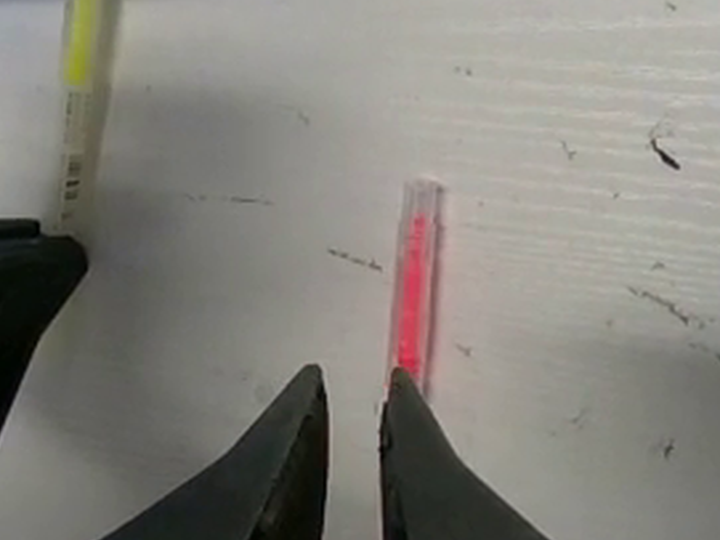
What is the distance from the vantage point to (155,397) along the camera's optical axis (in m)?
0.320

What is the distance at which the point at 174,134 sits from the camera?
0.290 m

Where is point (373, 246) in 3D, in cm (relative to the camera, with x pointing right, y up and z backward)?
(0.4, 0.6, -27.0)

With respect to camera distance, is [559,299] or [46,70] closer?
[559,299]

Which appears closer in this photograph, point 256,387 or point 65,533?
point 256,387

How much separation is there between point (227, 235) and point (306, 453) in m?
0.174

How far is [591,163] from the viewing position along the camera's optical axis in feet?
0.776

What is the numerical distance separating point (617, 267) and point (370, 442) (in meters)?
0.088

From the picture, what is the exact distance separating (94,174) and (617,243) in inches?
6.11

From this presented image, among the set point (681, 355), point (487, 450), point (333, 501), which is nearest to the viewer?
point (681, 355)

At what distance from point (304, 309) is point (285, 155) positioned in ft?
0.139

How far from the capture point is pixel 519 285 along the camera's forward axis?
0.253 m

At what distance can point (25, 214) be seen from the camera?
326mm

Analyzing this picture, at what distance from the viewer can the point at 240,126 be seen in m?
0.279

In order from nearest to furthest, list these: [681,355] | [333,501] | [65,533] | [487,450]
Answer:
[681,355]
[487,450]
[333,501]
[65,533]

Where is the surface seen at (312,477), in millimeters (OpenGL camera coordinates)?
(-6, -26, -132)

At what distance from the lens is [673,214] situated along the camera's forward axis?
0.757ft

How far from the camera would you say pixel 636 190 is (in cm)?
23.3

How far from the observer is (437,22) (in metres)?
0.245

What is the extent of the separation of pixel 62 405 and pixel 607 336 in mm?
183

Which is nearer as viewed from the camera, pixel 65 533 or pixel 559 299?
pixel 559 299

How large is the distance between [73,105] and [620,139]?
16.0cm

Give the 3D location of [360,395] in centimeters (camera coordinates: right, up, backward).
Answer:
(0.0, -3.4, -28.4)
